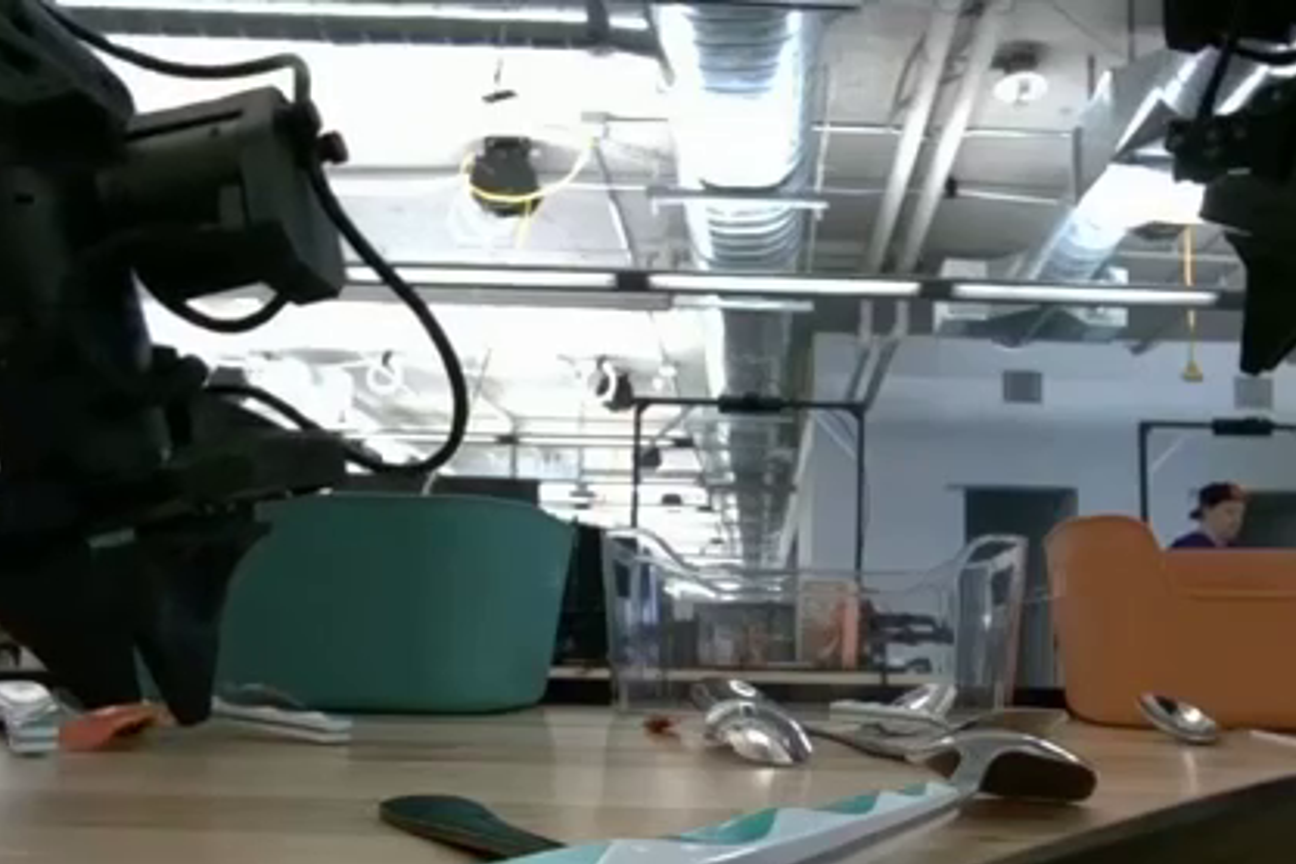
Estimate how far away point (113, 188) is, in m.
0.352
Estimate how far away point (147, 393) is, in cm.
38.0
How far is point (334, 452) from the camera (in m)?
0.376
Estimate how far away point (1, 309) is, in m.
0.353
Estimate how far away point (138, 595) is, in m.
0.358
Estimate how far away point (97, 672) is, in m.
0.388
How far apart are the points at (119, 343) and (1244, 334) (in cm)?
52.3
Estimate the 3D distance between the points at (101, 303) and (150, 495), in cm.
7.4
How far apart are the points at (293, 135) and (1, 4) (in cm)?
10.1
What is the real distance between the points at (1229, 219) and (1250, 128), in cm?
8.3
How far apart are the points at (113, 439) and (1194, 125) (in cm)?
50.8
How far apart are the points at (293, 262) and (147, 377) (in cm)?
7.3
